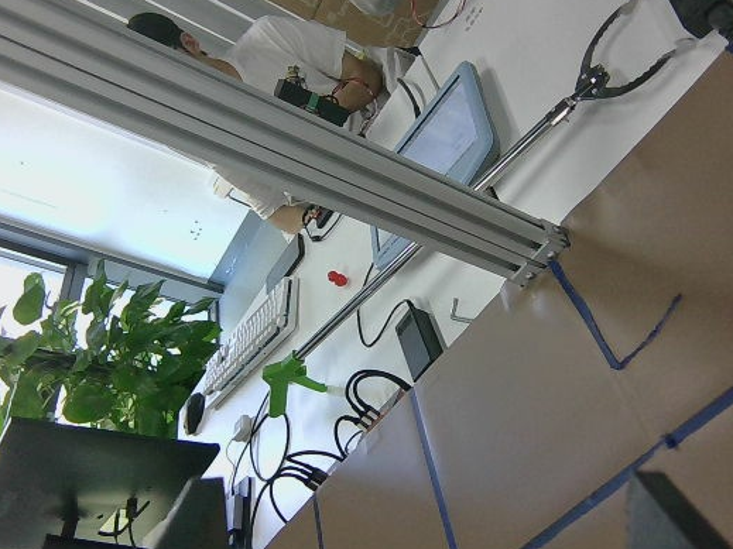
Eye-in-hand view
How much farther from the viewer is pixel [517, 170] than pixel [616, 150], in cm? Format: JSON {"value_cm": 14}
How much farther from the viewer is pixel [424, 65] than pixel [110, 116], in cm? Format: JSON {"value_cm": 71}
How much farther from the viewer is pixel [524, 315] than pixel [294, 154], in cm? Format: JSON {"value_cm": 14}
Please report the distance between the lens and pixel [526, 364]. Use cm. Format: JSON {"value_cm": 63}
